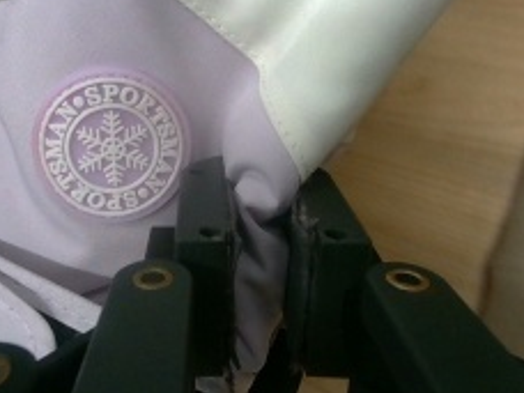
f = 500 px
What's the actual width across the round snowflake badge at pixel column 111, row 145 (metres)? Just about 0.026m.
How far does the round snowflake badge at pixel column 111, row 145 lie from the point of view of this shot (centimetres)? It's 8.7cm away.
